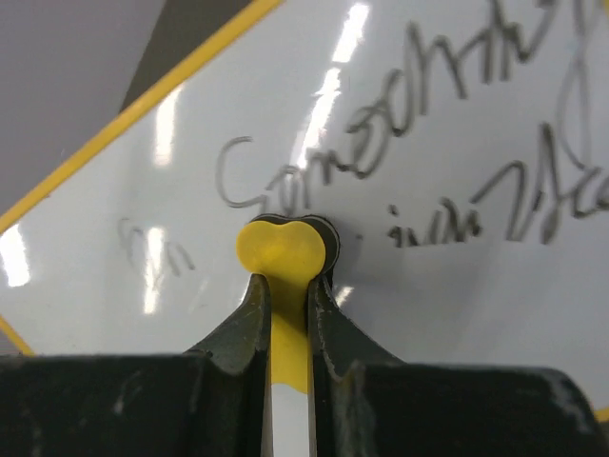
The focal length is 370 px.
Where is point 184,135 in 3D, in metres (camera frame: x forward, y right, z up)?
(0.155, -0.050, 0.040)

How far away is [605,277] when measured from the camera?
0.132 metres

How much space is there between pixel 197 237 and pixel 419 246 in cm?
9.5

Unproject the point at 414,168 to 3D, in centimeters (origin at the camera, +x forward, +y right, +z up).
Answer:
(14.1, 4.2, 2.4)

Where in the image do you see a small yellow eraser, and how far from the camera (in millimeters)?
(282, 249), 133 millimeters

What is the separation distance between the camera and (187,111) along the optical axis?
15.2cm

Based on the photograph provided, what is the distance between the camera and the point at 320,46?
135 millimetres

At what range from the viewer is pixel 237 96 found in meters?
0.146

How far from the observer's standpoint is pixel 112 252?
0.584 feet

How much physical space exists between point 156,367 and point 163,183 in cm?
14.3

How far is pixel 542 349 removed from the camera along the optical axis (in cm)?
14.2

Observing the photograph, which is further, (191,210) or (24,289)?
(24,289)

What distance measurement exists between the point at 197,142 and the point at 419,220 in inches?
3.77

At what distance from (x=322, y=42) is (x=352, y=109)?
2.6 cm

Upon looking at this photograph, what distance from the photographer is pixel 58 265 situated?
0.615 feet

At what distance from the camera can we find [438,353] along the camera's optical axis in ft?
0.508

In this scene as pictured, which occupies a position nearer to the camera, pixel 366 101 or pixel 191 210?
pixel 366 101

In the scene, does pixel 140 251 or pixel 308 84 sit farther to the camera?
pixel 140 251
